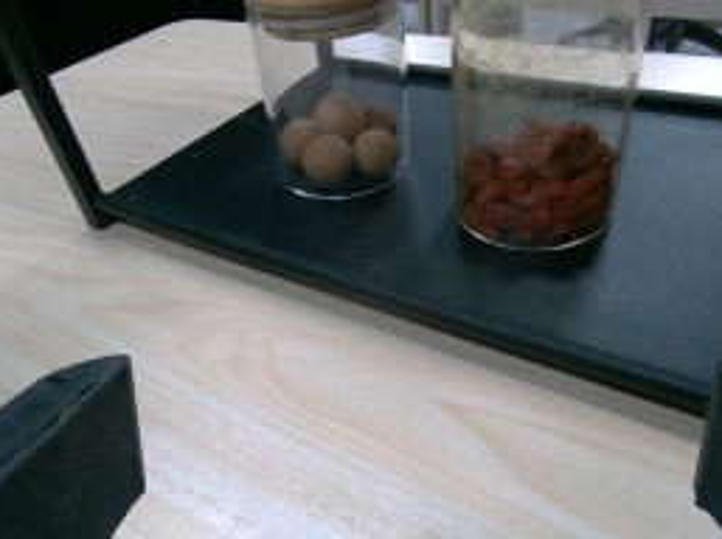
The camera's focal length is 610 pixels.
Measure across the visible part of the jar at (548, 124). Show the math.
True size ≈ 5.9 cm
Opposite edges: (456, 124), (627, 124)
Apparent size = 627 − 456 = 171 px
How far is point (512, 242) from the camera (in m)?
0.238
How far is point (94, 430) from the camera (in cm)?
8.1
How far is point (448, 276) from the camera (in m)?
0.233
